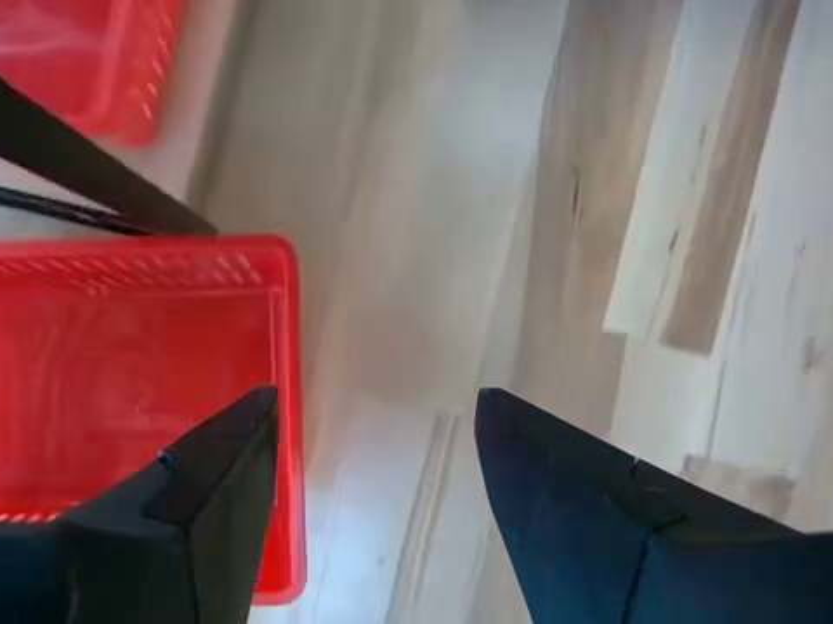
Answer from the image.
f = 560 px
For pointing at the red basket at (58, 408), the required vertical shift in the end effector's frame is down.
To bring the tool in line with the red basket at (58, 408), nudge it left.
